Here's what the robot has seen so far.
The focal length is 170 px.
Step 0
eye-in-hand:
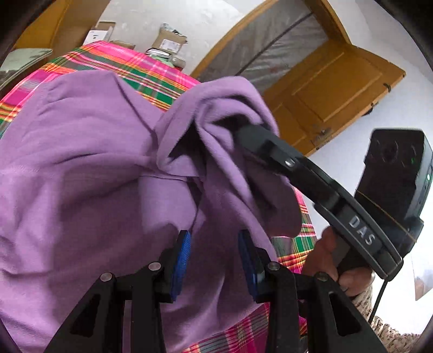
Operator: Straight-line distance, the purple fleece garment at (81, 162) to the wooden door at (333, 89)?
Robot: 1513 mm
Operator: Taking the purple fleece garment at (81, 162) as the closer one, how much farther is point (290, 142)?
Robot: 1038 mm
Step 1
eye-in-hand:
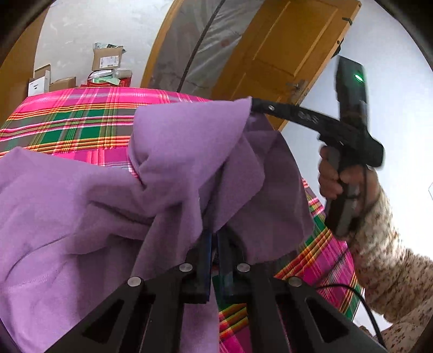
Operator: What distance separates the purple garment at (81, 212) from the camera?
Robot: 126 mm
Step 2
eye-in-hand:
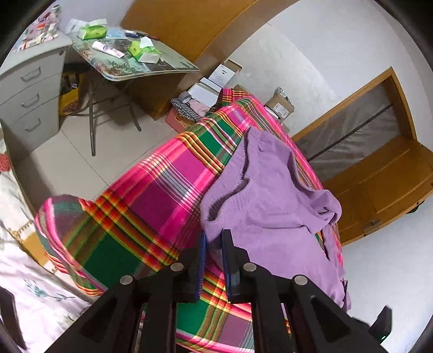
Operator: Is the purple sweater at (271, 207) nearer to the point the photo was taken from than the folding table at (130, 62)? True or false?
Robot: true
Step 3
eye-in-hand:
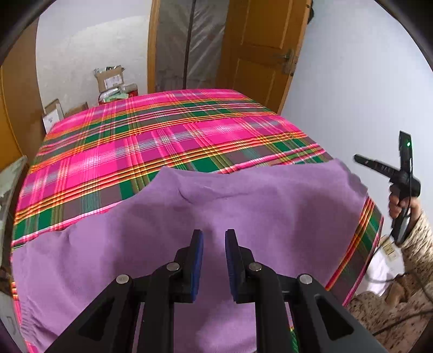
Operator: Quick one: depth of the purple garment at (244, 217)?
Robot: 185 mm
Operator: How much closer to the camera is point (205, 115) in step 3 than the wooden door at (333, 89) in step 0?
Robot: 463 mm
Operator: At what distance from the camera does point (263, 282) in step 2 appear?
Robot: 66 mm
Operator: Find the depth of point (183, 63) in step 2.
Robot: 670 mm
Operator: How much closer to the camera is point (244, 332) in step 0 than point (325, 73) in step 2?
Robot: 783 mm
